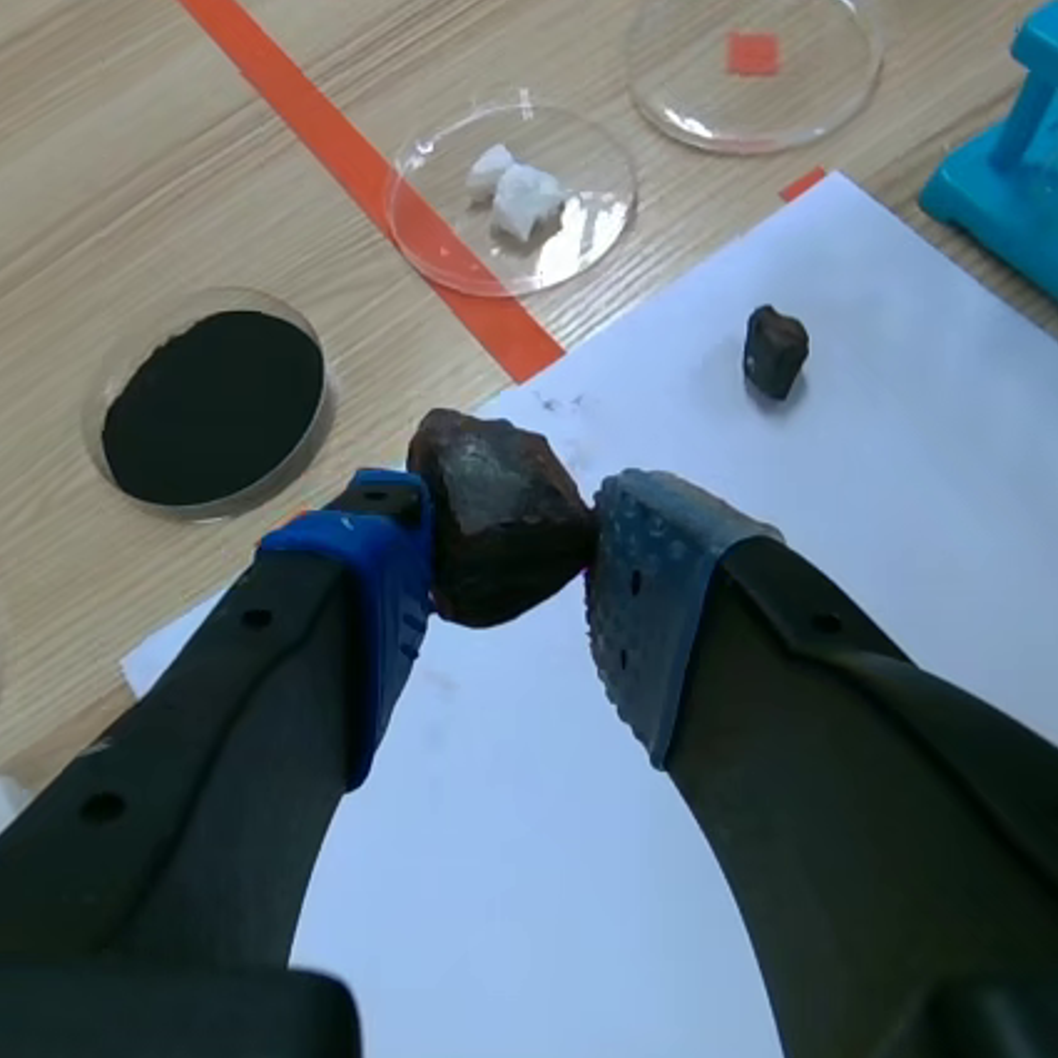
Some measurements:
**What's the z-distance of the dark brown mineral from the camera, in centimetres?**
13.6

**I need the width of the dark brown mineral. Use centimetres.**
2.1

